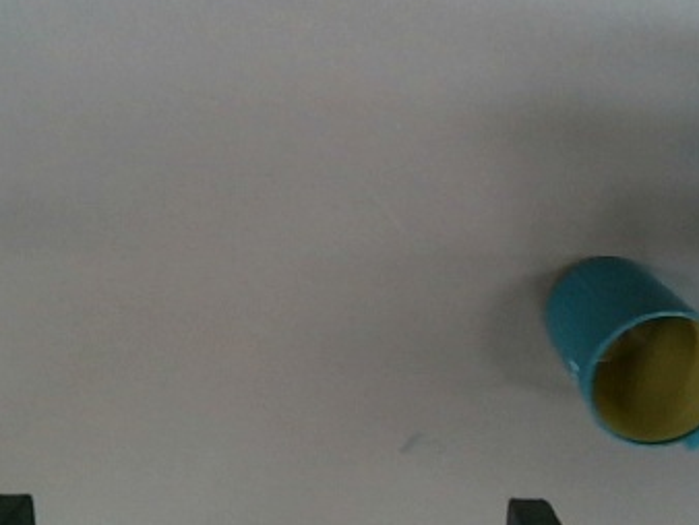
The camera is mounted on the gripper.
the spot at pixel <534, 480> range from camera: 0.575 m
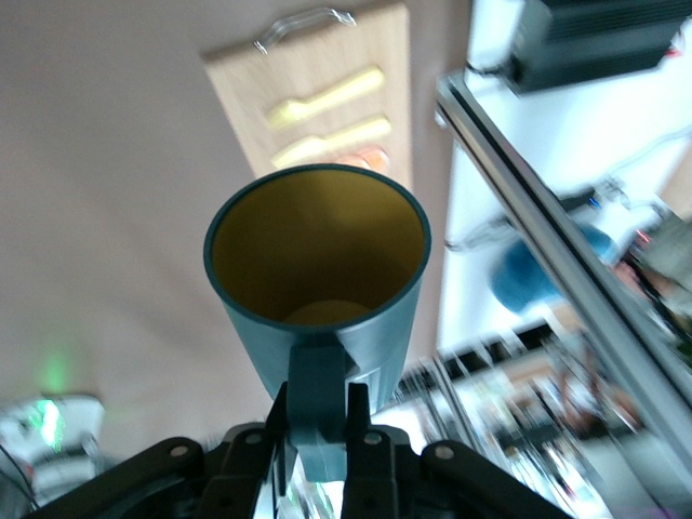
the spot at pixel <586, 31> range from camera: 0.536 m
